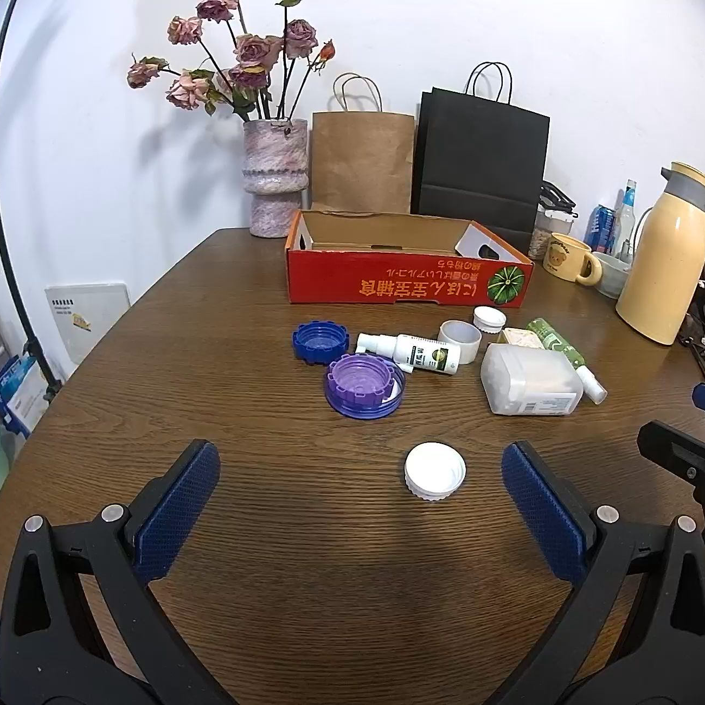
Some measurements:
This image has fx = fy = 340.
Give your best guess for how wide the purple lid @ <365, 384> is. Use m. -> Around 0.052 meters across.
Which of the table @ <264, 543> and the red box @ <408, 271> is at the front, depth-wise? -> The table is in front.
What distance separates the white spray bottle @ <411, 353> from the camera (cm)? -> Depth: 29.8 centimeters.
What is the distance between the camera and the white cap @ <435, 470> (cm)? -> The depth is 20.1 centimeters.
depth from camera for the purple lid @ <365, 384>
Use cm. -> Close to 26.4 centimeters.
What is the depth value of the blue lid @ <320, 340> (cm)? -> 31.9 centimeters, roughly.
